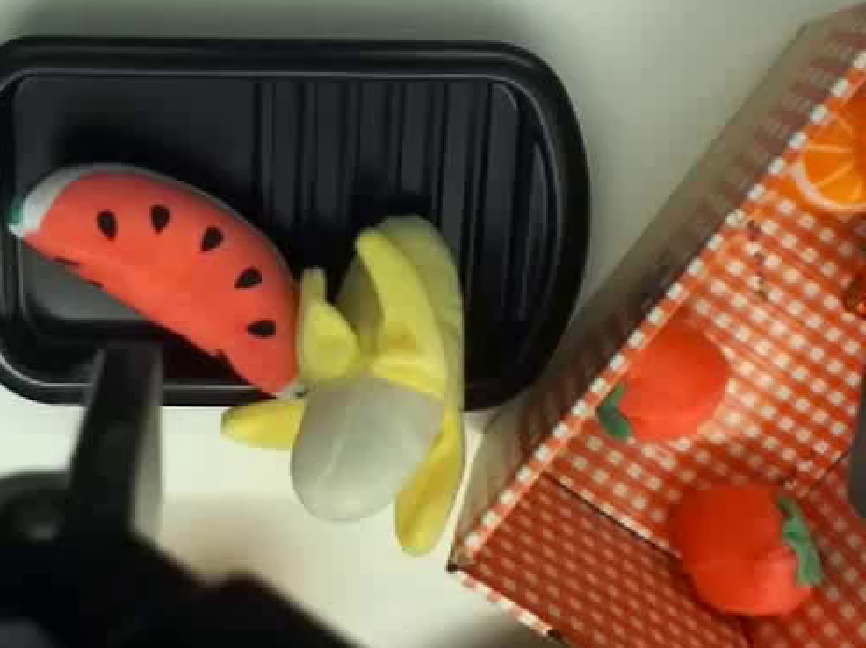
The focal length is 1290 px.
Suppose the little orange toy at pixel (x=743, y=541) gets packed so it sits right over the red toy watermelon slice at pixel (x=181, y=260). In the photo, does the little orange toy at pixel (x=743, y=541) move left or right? left
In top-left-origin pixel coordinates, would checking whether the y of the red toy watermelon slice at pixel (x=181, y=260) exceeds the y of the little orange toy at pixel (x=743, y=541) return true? no
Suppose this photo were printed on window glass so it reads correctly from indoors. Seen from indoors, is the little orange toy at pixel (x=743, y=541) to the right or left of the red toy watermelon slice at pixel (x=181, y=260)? right
